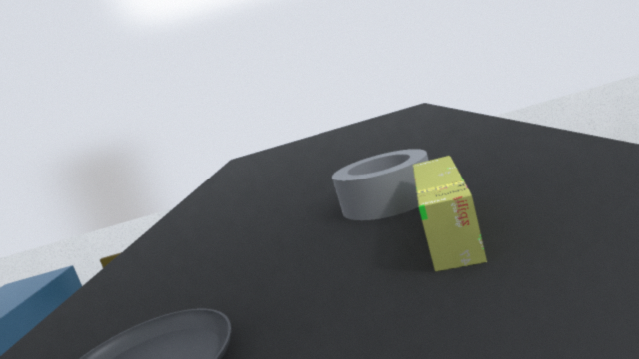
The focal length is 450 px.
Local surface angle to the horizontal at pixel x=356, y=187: 90 degrees
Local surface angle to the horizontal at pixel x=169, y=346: 0 degrees
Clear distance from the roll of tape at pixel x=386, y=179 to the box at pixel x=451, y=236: 2.2 centimeters
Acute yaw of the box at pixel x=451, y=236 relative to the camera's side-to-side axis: 80 degrees
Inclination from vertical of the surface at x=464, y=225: 0 degrees
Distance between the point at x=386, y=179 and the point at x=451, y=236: 15.7 centimeters
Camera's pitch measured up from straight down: 78 degrees
